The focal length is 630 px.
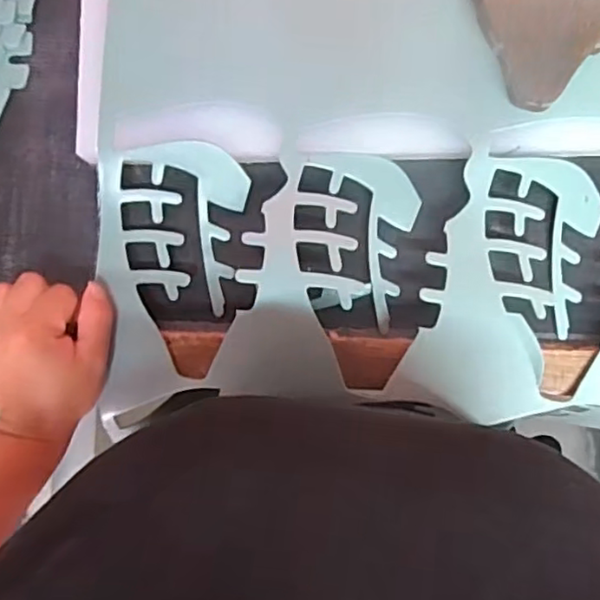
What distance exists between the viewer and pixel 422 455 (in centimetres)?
26.3

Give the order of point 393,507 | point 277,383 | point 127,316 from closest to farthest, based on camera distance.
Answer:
1. point 393,507
2. point 277,383
3. point 127,316

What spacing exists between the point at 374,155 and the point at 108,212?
19.2 centimetres

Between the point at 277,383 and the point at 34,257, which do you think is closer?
the point at 277,383

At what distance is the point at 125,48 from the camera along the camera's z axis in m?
0.44

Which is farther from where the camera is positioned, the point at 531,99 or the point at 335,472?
the point at 531,99

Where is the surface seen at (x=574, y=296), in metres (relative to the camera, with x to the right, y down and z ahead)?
(0.195, -0.003, 0.435)

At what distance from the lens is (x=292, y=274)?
406 millimetres

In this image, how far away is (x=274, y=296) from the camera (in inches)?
15.90

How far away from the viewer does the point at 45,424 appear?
41.7 cm

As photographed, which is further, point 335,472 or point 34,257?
point 34,257

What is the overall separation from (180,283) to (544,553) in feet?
0.95

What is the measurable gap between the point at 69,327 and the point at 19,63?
0.21m

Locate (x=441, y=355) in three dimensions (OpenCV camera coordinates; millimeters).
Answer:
(93, 35, 408)

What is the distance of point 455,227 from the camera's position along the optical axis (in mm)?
422

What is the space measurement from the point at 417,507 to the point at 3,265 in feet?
1.19

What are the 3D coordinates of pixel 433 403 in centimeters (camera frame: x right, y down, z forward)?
(8.6, 6.5, 40.4)

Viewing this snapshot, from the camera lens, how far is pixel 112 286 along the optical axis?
1.442 ft

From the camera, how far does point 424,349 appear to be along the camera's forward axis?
0.41 metres

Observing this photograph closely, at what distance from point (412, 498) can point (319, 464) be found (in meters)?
0.04

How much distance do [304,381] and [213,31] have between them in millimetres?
255

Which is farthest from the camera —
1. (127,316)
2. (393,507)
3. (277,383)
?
(127,316)

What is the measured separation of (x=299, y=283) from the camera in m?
0.40
